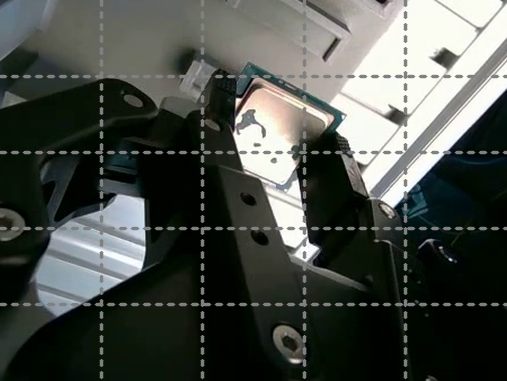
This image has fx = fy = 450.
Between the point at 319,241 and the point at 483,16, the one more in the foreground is the point at 319,241.
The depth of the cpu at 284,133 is 14.8 cm.
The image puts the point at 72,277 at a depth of 32.7 cm.
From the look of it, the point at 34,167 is 7.6 cm from the camera.
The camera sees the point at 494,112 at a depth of 115.0 cm.
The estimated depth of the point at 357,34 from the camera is 21.2 cm.
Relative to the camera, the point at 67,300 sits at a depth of 34.1 cm.
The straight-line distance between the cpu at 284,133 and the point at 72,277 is 24.3 cm.
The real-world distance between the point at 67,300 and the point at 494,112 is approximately 115.3 cm.
